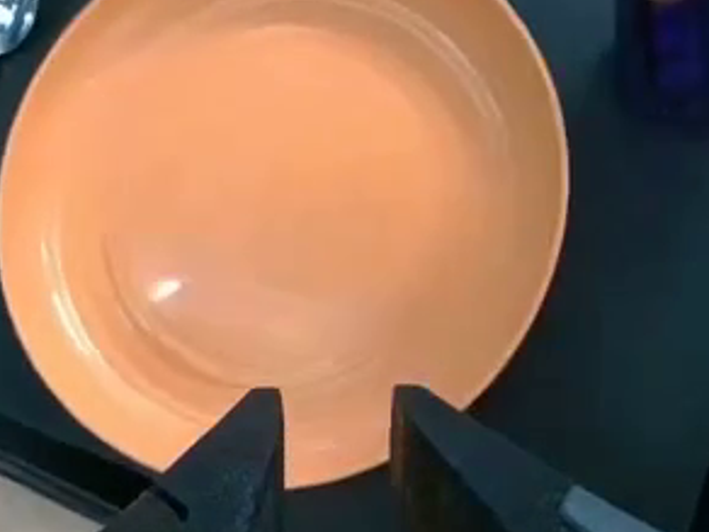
Of the spot at (x=447, y=482) and the spot at (x=307, y=248), the shallower in depth is the spot at (x=447, y=482).
Looking through the camera, the spot at (x=127, y=25) is about 381 millimeters away.
Looking through the camera, the spot at (x=603, y=470) is about 318 millimeters away.
Seen from the camera, the spot at (x=42, y=287) lies at a depth of 352 millimeters.
